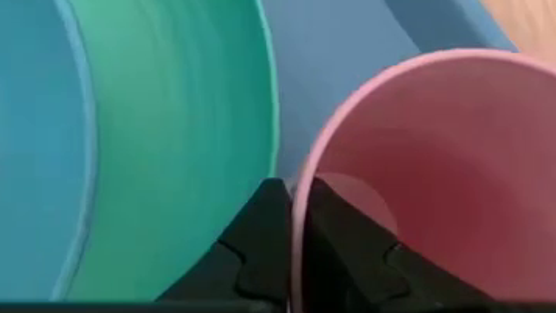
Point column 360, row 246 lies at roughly 74 millimeters from the camera.
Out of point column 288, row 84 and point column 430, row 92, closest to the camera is point column 430, row 92.
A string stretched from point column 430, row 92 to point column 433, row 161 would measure 33 millimeters.
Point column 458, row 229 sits 143 millimeters from the camera.
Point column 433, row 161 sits 137 millimeters from the camera.
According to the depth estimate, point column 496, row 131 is 120 millimeters from the camera.
